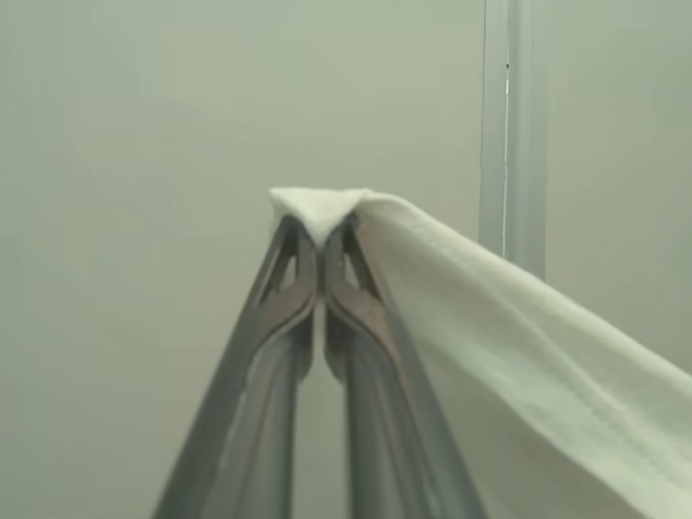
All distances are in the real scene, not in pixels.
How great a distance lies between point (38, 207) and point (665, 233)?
577mm

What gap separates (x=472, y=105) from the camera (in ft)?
1.534

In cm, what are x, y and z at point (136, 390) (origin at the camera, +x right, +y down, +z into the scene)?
(-15.8, 9.9, 40.1)

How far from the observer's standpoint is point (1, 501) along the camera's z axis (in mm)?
380

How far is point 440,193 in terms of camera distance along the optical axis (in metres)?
0.468

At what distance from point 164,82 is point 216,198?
96 millimetres

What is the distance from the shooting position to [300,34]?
0.407 meters

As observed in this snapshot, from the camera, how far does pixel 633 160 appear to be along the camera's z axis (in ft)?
1.719

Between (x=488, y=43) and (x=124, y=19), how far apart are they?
310 mm

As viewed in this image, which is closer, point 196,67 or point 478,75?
point 196,67

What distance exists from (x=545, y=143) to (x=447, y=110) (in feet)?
0.347

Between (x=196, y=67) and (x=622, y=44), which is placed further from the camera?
(x=622, y=44)

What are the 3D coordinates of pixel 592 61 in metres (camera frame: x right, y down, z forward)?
(0.231, -0.186, 0.498)

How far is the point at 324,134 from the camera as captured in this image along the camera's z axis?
16.61 inches

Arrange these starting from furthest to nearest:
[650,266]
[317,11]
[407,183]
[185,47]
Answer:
[650,266] → [407,183] → [317,11] → [185,47]

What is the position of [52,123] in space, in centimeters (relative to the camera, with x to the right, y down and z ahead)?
(-20.9, -9.6, 35.3)

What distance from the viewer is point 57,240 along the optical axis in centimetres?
36.4

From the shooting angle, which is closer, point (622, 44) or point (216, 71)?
point (216, 71)

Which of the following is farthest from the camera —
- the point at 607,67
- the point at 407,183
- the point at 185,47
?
the point at 607,67

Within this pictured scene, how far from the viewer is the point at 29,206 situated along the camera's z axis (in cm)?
35.5

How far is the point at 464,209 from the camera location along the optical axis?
48.3 centimetres

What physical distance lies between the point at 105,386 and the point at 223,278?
0.117 meters

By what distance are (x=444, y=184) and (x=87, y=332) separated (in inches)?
12.22
